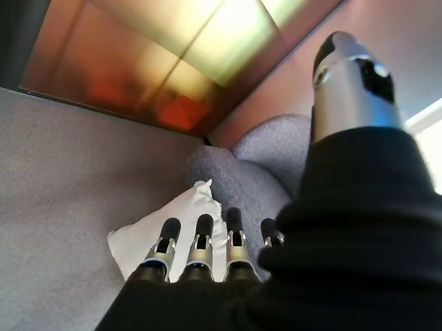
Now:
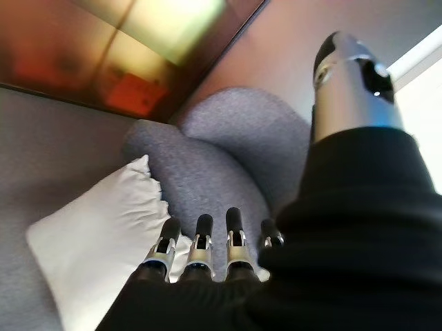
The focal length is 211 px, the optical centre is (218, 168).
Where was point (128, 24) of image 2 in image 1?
[189, 54]
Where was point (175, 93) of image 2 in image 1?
[217, 111]
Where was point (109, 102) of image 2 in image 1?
[162, 119]
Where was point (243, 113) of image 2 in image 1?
[289, 138]
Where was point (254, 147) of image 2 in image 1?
[295, 169]
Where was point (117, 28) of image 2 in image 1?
[179, 58]
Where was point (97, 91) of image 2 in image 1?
[153, 110]
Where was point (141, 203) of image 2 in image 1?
hidden
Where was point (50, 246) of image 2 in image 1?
[131, 254]
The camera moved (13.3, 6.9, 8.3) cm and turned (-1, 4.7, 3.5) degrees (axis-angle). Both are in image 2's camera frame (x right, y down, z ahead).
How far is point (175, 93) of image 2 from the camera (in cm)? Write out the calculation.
Match in image 1: (217, 111)
Lens distortion: small
Without the rotation = (217, 111) rotated by (1, -4.7, -3.5) degrees = (196, 107)
Shift in x = 196 − 175 = 21 px
Pixels from centre = 196 − 218 = -22 px
Depth = (focal length × move right − pixels from centre × move ahead) / shift = (211 × 13.3 − (-22) × 8.3) / 21 = (2806.3 − (-182.6)) / 21 = 2988.9 / 21 = 142.3 cm
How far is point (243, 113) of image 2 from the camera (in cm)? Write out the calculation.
Match in image 1: (289, 138)
Lens distortion: small
Without the rotation = (289, 138) rotated by (1, -4.7, -3.5) degrees = (268, 131)
Shift in x = 268 − 243 = 25 px
Pixels from centre = 268 − 218 = 50 px
Depth = (focal length × move right − pixels from centre × move ahead) / shift = (211 × 13.3 − 50 × 8.3) / 25 = (2806.3 − 415) / 25 = 2391.3 / 25 = 95.7 cm
